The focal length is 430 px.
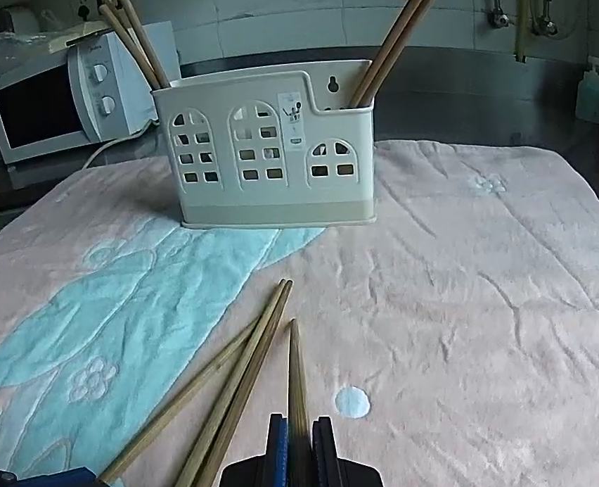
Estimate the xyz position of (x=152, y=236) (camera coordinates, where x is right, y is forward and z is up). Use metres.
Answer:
(-0.150, 0.428, 0.011)

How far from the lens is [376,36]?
1027 millimetres

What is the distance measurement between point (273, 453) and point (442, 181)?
43.0cm

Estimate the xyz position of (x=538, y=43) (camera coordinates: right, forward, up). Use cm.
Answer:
(61.1, 92.6, 55.2)

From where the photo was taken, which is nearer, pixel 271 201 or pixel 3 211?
pixel 271 201

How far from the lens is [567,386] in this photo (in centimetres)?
21.2

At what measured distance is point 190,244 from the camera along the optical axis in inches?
15.68

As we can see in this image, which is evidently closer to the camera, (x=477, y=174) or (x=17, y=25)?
(x=477, y=174)

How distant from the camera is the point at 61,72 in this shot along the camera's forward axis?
31.92 inches

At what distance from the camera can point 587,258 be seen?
319mm

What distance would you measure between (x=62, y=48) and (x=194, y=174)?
76.6 centimetres

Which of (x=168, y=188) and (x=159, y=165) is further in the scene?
(x=159, y=165)

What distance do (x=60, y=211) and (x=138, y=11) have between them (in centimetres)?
82.7

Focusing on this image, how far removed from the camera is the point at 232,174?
15.43 inches

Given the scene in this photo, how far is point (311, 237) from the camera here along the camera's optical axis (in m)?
0.385

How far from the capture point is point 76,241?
0.443m

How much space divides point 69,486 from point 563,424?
261 mm
